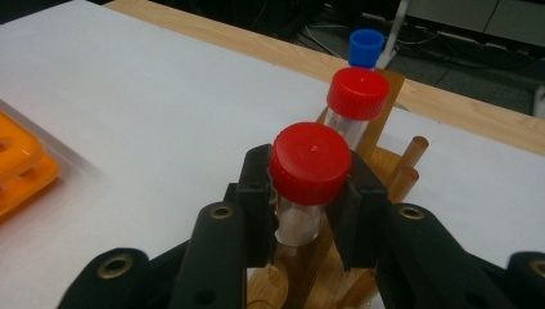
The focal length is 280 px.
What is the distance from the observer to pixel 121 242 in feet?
0.642

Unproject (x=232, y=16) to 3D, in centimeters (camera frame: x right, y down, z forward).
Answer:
(-21.2, -72.9, 147.4)

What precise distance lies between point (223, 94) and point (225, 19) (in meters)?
1.364

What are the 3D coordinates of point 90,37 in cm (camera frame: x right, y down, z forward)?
(-25.9, -16.5, 39.5)

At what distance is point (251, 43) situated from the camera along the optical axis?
1.424ft

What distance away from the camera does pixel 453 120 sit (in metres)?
0.320

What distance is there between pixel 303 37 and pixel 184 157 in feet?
5.538

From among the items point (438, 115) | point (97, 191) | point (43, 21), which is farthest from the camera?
point (43, 21)

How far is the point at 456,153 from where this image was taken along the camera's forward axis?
0.847ft

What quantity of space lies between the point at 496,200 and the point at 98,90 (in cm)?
40.4

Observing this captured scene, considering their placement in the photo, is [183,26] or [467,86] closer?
[183,26]

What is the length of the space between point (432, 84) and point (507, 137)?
4.282ft

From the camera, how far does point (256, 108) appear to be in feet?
0.973

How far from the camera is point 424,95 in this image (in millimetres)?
351

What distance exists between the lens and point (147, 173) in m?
0.237

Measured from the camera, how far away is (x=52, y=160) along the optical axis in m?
0.215

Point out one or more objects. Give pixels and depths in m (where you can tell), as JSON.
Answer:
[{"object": "red-capped tube", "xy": [309, 162]}, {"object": "blue-capped tube", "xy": [365, 48], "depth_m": 0.137}]

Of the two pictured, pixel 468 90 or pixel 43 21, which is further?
pixel 468 90
